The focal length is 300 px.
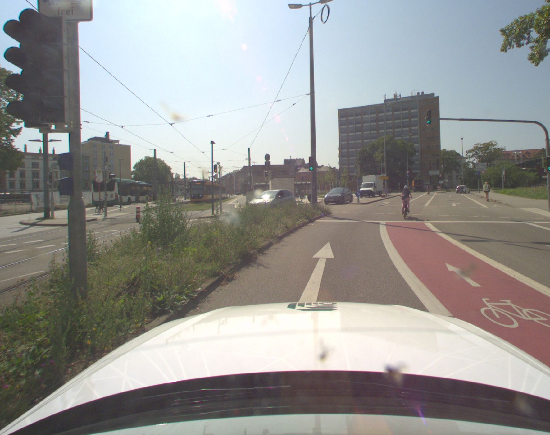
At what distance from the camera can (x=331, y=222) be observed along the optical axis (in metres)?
12.8

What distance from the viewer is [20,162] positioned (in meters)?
46.2

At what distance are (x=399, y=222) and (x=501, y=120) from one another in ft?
32.5

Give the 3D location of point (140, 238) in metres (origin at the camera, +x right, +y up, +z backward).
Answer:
(-2.69, -0.40, -6.57)

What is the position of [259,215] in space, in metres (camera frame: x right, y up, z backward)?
(-0.47, 0.09, -10.58)

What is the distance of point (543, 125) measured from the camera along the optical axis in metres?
15.2

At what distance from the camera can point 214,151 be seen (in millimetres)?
22497

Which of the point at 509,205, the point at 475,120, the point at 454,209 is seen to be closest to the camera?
the point at 475,120

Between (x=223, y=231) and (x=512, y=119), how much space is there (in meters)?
17.7

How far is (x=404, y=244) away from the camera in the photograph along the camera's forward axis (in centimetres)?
775

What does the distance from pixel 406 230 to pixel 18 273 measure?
10268 mm

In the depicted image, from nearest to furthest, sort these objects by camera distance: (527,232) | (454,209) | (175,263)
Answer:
(175,263) → (527,232) → (454,209)

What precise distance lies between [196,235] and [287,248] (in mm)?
2651

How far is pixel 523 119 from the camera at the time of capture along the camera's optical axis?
50.3ft

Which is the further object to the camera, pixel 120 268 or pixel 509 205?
pixel 509 205

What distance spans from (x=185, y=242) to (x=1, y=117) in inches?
2029

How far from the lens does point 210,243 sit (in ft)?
24.0

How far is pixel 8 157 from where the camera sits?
141 feet

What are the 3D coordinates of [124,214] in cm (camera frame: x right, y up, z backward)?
(-1109, 35, -2415)

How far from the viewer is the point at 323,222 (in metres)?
12.9

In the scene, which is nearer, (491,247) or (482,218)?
(491,247)

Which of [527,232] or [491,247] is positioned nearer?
[491,247]

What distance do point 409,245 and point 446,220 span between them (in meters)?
6.87
